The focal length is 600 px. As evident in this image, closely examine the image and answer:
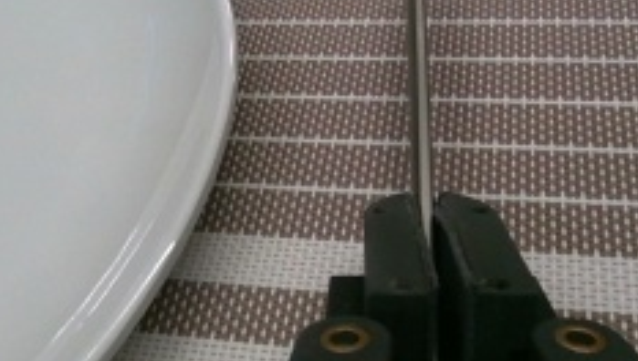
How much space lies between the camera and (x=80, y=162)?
14.0 cm

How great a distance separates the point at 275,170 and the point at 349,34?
0.143 ft

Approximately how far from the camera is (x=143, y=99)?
144mm

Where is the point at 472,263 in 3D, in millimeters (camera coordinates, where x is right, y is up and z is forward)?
(21, -11, 77)

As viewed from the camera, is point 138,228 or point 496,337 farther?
point 138,228

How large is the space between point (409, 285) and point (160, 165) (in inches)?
2.73

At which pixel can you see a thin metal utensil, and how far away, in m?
[420,88], 0.131 m

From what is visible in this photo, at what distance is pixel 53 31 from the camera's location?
169 mm

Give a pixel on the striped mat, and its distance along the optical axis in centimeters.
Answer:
(620, 88), 12.7 centimeters

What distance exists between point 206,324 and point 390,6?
0.092 metres

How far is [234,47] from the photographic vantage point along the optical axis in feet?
0.429

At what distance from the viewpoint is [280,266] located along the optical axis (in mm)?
120

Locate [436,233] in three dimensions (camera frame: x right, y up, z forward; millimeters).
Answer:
(18, -8, 91)

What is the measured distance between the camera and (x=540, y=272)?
108 millimetres

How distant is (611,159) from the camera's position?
0.118 m

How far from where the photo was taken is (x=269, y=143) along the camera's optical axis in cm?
13.8

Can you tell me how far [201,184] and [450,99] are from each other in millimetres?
59

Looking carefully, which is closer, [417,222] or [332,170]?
[417,222]
